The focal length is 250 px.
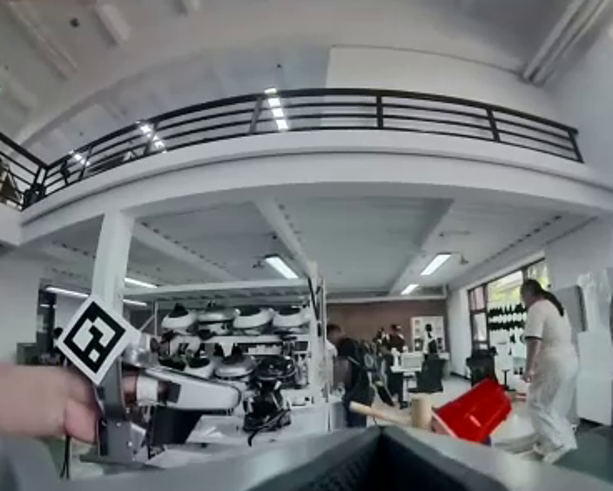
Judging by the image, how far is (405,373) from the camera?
387.0cm

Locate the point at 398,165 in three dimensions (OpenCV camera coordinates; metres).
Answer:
(0.741, -0.705, 2.044)

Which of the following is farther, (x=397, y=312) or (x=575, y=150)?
(x=397, y=312)

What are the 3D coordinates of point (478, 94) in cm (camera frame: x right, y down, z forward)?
(203.4, -213.3, 264.7)

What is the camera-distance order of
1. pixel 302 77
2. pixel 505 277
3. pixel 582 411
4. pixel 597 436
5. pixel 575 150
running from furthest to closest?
pixel 302 77
pixel 505 277
pixel 575 150
pixel 582 411
pixel 597 436

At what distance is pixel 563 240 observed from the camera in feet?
7.730

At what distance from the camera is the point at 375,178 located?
6.669 ft

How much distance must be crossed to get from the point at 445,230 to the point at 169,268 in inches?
212.00

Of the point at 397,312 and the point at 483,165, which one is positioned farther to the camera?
the point at 397,312

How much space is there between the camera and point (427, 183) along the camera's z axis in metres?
1.952

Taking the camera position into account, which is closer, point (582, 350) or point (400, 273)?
point (582, 350)

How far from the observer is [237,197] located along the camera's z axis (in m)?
2.379

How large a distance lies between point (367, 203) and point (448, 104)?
1.545 meters

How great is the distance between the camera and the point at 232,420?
2146 mm

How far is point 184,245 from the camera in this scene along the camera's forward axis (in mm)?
4287

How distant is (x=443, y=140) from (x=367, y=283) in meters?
3.841

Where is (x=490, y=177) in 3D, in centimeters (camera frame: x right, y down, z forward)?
(157.8, -70.5, 187.3)

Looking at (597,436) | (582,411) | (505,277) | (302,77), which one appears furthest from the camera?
(302,77)

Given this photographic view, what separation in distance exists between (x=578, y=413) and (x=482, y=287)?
11.952 feet

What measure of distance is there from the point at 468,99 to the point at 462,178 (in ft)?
5.316

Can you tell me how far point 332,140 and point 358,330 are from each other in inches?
164.99

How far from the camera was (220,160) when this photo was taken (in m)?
2.393

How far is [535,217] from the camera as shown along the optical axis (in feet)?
8.319
